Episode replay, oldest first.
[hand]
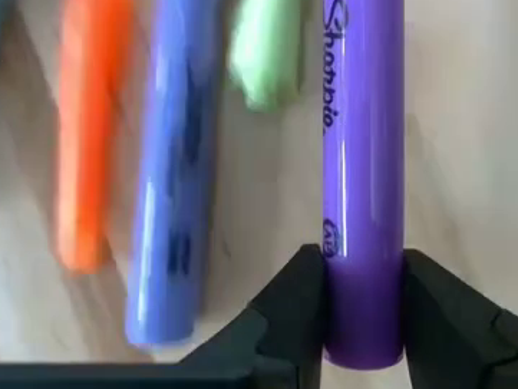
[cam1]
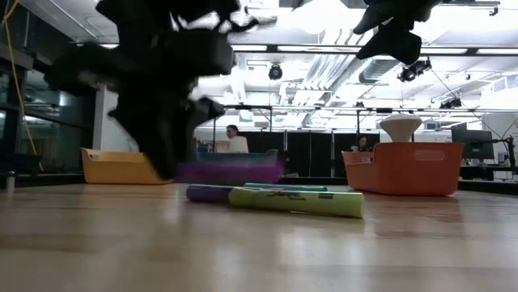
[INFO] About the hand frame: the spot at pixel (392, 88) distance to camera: 9.4 cm.
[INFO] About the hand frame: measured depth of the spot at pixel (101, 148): 14.1 cm.
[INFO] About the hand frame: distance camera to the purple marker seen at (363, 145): 9.3 cm.
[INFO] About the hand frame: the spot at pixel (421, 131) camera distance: 13.3 cm.
